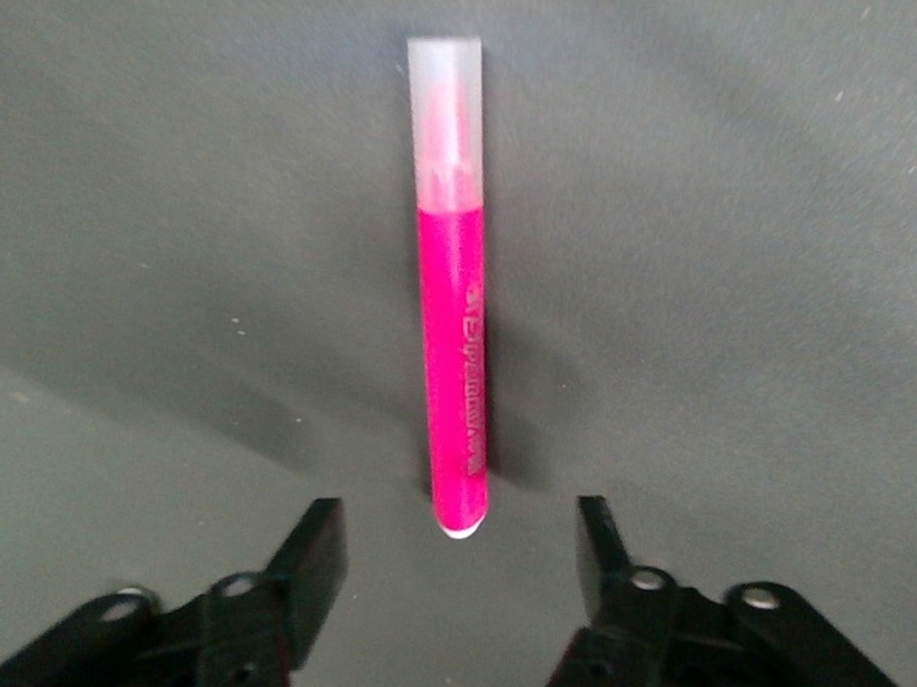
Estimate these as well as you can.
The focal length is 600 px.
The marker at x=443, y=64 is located 0.123 meters from the end effector's fingertips.
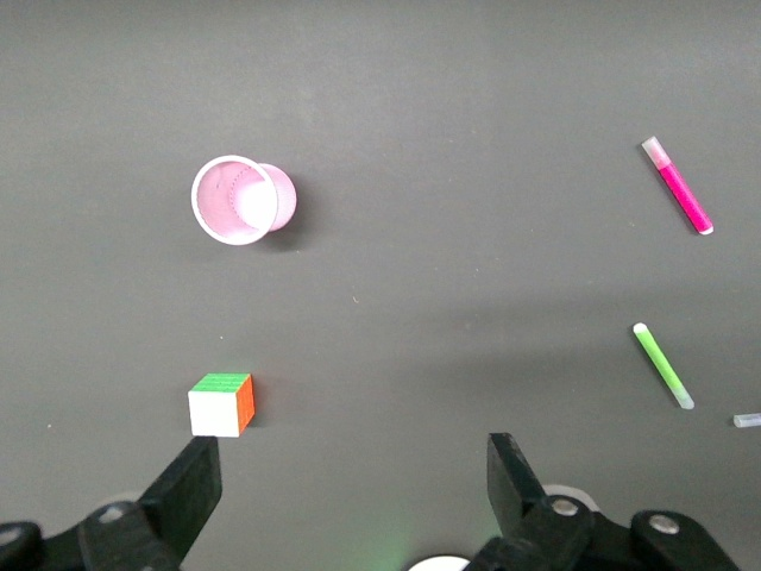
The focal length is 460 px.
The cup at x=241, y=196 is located 0.439 meters from the end effector's fingertips.
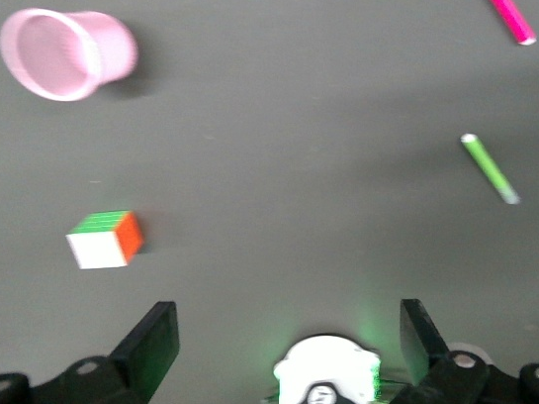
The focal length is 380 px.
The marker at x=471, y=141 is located 0.432 meters from the end effector's fingertips.
